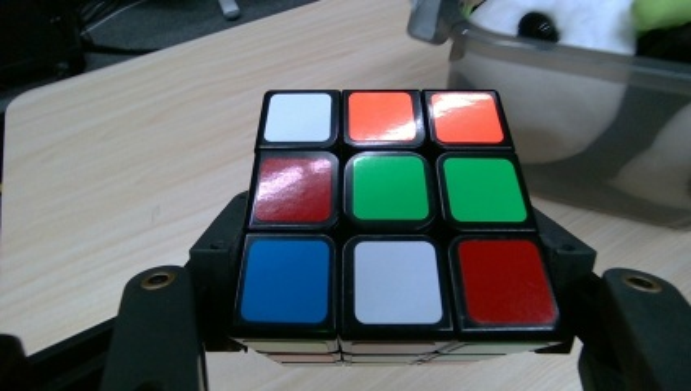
[request] Which of the two, the point at 515,173 or the point at 256,44, is further from the camera?
[reply] The point at 256,44
[request] So which is further, the point at 323,328 or the point at 35,79?
[reply] The point at 35,79
[request] Tell me the distance from the viewpoint to the point at 272,338. I need it in millimetres.
[reply] 64 mm
[request] Please tell me whether the point at 628,206 or the point at 0,189 is farther from the camera.
[reply] The point at 0,189
